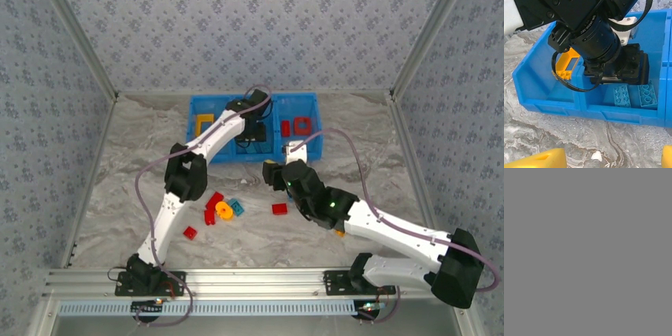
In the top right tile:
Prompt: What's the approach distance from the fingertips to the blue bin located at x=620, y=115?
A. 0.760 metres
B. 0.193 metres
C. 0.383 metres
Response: B

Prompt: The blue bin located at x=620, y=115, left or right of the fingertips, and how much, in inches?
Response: Right by 0.6 inches.

